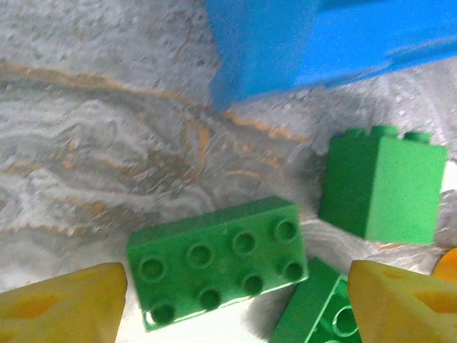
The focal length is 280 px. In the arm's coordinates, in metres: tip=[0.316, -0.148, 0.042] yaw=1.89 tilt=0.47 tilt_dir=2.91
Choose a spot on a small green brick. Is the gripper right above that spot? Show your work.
Small green brick: pixel (318, 316)
Spot straight below the gripper: (229, 267)
Gap right in the image: about 0.035 m
Gap up in the image: about -0.022 m
Image right, in the arm's axes = (cos(yaw), sin(yaw)) = (cos(1.89), sin(1.89)) = (-0.314, 0.949)
Image up, in the arm's axes = (-sin(yaw), cos(yaw)) = (-0.949, -0.314)
Move = gap right * image right + gap up * image up = 0.035 * (-0.314, 0.949) + (-0.022) * (-0.949, -0.314) = (0.010, 0.040) m
Goal = tip + move = (0.316, -0.148) + (0.010, 0.040) = (0.326, -0.108) m
Distance to move = sqrt(0.010^2 + 0.040^2) = 0.041 m
Lined up (within 0.02 m)? 0.041 >= 0.02, so no
